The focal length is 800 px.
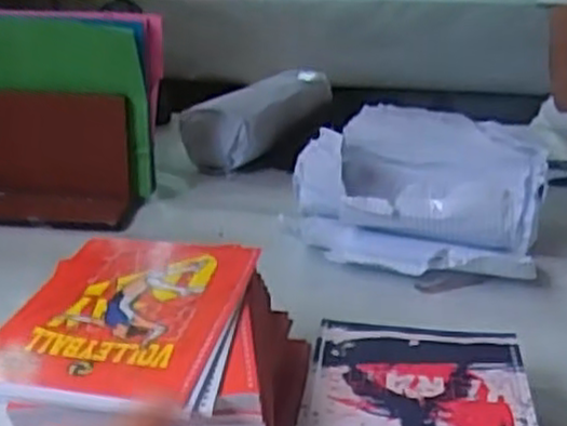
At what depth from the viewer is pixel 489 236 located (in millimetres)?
791

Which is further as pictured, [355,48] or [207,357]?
[355,48]

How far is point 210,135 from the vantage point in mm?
1031

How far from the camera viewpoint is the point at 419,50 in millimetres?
2437

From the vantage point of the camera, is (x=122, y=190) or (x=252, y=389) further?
(x=122, y=190)

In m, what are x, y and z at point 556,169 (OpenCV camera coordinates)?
(0.363, -0.058, 1.065)

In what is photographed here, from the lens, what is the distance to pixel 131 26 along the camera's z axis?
2.878 feet

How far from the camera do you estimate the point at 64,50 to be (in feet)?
2.913

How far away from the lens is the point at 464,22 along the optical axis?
2371 mm

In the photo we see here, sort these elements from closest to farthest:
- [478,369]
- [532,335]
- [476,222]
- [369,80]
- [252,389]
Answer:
1. [252,389]
2. [478,369]
3. [532,335]
4. [476,222]
5. [369,80]

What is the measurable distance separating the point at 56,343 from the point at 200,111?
1.907 feet

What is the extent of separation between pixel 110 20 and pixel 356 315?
42.4cm

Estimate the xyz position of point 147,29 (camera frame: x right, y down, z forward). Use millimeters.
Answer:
(-154, -207, 896)

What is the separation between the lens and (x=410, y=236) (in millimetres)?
812

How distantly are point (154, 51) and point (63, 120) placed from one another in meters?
0.138

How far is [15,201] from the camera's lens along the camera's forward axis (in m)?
0.935

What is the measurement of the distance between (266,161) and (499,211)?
0.396 meters

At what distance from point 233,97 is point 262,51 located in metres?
1.262

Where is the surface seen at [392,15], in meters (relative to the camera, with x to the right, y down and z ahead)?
(0.326, -0.589, 2.385)

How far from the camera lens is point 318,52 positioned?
7.839 ft

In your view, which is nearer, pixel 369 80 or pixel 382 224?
pixel 382 224

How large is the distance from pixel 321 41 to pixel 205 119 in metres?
1.426

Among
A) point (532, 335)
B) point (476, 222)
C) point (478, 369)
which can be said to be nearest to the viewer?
point (478, 369)
